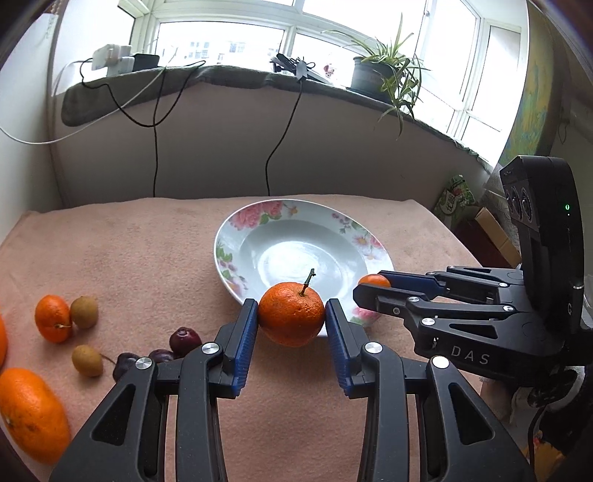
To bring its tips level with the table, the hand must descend 57mm.
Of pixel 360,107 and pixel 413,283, pixel 413,283 is lower.
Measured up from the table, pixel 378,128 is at 122mm.
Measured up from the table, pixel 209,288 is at 0mm.
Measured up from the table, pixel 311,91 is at 165mm.
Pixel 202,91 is 142mm above the table.
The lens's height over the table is 165mm.
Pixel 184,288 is 0mm above the table.
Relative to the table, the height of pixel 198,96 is 133mm.
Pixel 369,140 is 86mm above the table.
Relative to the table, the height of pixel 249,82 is 164mm.
